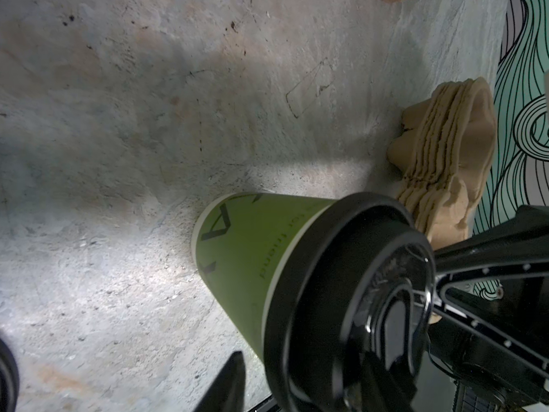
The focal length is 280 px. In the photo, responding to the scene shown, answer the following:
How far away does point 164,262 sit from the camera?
0.17 meters

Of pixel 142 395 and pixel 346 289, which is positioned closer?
pixel 346 289

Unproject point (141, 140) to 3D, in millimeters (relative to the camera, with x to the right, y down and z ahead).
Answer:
(-69, -32, 152)

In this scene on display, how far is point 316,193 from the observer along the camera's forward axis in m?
0.24

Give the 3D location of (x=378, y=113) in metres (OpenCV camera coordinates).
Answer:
(0.106, -0.088, 0.271)

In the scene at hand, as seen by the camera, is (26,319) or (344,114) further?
(344,114)

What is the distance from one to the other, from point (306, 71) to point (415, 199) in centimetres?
13.2

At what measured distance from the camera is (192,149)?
6.62 inches

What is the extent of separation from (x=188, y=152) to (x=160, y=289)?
7.8cm

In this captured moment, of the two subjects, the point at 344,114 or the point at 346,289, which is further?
the point at 344,114

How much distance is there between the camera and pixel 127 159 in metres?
0.15

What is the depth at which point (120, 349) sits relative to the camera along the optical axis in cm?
16.4

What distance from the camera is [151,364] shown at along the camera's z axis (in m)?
0.18

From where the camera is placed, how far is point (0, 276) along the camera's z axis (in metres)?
0.13

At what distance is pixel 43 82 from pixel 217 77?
0.08m

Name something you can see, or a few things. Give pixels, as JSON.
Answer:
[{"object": "olive-green paper cup", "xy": [246, 252]}]

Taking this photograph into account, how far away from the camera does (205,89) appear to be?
0.17m

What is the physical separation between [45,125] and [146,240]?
0.219 feet
